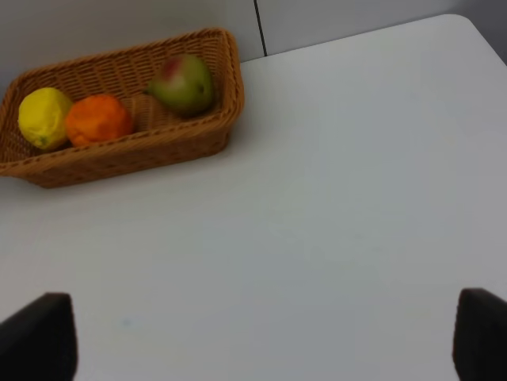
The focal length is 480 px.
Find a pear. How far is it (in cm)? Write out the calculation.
Location: (182, 85)
Opposite edges: (162, 67), (211, 103)
Span in the image = √((211 - 162)² + (103 - 67)²) = 61 px
True span ≈ 6.9 cm
Distance = focal length · true span / span in the image = 480 · 6.9 / 61 = 54.3 cm
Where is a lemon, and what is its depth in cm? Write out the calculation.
Location: (44, 109)
Opposite edges: (39, 147), (48, 87)
Span in the image = √((48 - 39)² + (147 - 87)²) = 61 px
True span ≈ 7.4 cm
Distance = focal length · true span / span in the image = 480 · 7.4 / 61 = 58.2 cm
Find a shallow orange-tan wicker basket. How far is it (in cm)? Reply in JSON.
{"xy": [166, 139], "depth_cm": 49.4}
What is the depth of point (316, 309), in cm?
40.4
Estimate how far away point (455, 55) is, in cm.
58.3
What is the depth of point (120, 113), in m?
0.544
